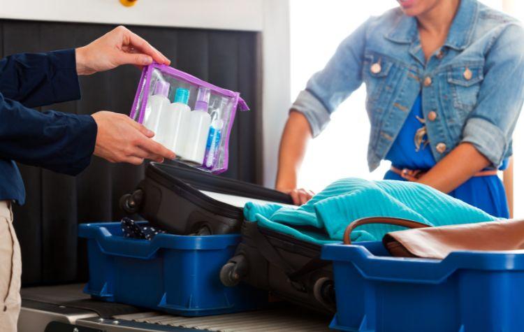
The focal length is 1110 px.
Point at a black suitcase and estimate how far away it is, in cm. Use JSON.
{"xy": [193, 200], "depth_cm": 244.7}
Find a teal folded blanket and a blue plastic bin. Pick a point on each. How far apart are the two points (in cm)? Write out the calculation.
Teal folded blanket: pixel (363, 205), depth ~ 217.3 cm
Blue plastic bin: pixel (164, 271), depth ~ 240.2 cm
Gap across the image ~ 43.7 cm
Depth gap = 240.2 - 217.3 = 22.9 cm
Distance = sqrt(gap across the image**2 + depth gap**2) = sqrt(43.7**2 + 22.9**2) = 49.3 cm
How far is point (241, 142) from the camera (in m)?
3.24
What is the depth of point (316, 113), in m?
3.13
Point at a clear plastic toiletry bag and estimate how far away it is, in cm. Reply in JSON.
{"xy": [188, 115], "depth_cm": 229.1}
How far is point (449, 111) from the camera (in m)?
2.86
